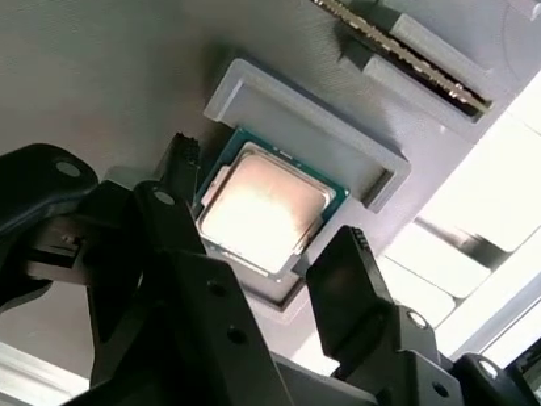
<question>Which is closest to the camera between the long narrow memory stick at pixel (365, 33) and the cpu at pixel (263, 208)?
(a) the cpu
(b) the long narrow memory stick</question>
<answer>b</answer>
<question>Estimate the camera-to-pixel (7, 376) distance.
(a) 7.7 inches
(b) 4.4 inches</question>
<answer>a</answer>
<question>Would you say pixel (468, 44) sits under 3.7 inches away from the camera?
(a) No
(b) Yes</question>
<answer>a</answer>
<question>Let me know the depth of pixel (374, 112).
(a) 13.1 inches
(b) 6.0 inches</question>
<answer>b</answer>
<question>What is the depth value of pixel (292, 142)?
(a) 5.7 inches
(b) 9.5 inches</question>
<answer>a</answer>
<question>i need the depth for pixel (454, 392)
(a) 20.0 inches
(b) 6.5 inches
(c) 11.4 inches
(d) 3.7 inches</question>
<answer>d</answer>
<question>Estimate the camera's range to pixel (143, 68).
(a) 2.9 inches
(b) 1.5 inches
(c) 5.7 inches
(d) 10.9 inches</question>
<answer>c</answer>
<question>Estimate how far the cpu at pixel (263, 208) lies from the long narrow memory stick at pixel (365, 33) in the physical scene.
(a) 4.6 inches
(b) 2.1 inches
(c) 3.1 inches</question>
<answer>b</answer>
